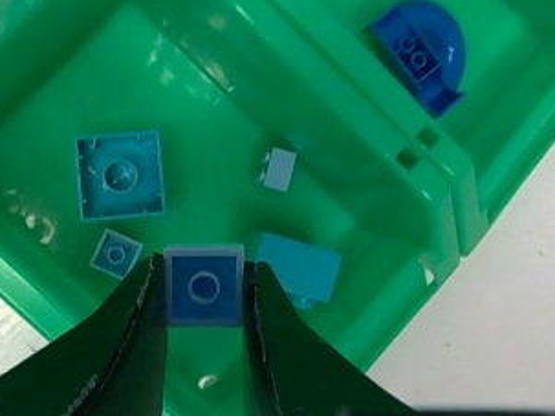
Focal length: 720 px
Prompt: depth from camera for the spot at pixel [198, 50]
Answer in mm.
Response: Somewhere near 277 mm.

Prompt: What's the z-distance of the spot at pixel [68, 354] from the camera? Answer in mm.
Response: About 91 mm from the camera.

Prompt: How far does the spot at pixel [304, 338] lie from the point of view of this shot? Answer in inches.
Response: Depth: 4.0 in.

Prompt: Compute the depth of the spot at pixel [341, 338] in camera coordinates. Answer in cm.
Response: It's roughly 26.3 cm from the lens.

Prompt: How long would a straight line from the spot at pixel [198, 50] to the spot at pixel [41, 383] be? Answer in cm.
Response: Just about 21.2 cm.

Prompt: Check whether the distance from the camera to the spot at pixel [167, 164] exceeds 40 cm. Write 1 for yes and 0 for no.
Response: 0

